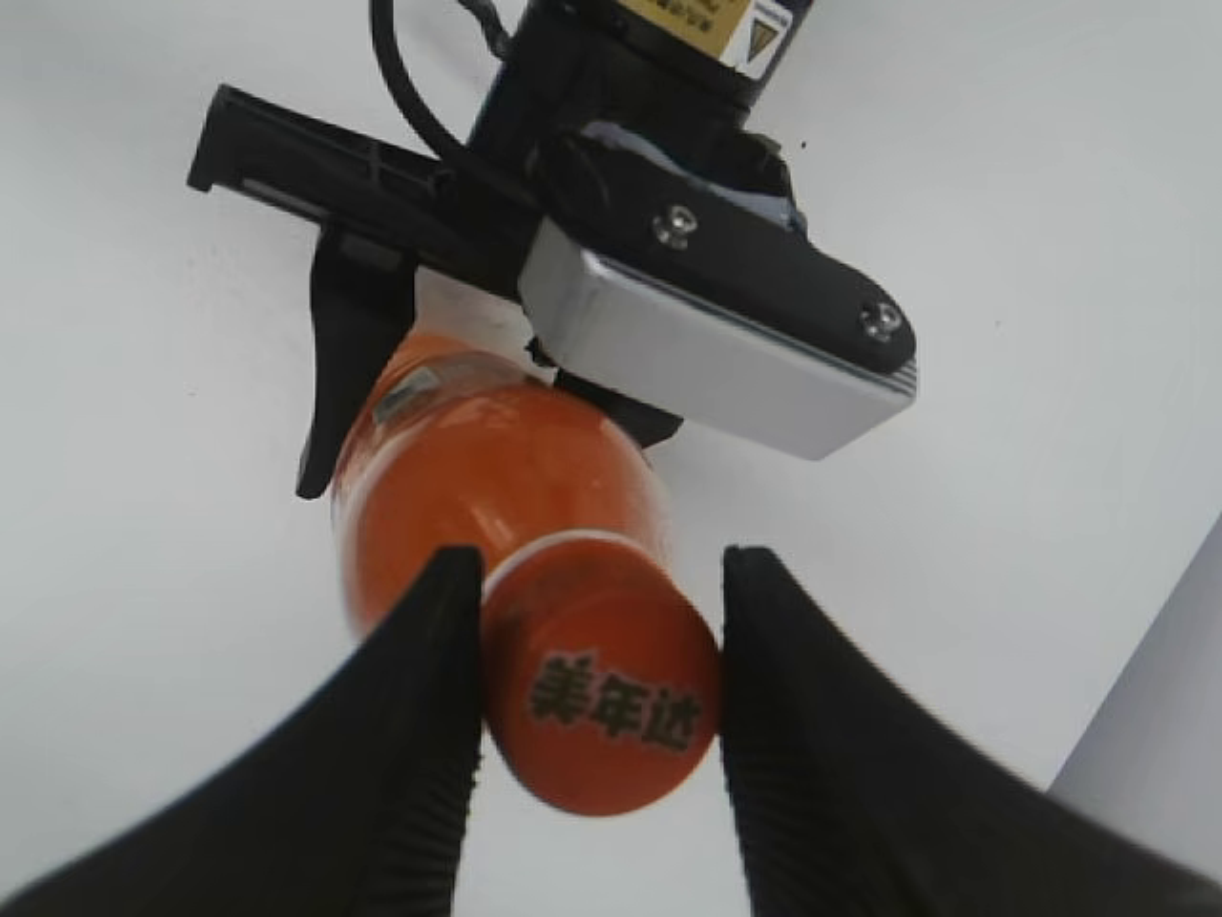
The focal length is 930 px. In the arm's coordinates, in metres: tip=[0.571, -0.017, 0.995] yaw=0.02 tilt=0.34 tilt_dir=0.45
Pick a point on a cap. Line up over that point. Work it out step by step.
Cap: at (602, 705)
Spot straight below the gripper: (607, 620)
Gap right in the image ≈ -0.003 m
Gap up in the image ≈ -0.007 m
Image right, in the arm's axes = (cos(yaw), sin(yaw)) = (cos(0.02), sin(0.02)) = (1.000, 0.020)
Image up, in the arm's axes = (-sin(yaw), cos(yaw)) = (-0.020, 1.000)
Move = gap right · image right + gap up · image up = -0.003 · (1.000, 0.020) + (-0.007) · (-0.020, 1.000) = (-0.003, -0.007) m
Goal = tip + move = (0.571, -0.017) + (-0.003, -0.007) = (0.568, -0.024) m
Length of the move = √((-0.003)² + (-0.007)²) = 0.008 m
Lined up before the move (within 0.02 m)? 0.008 < 0.02, so yes
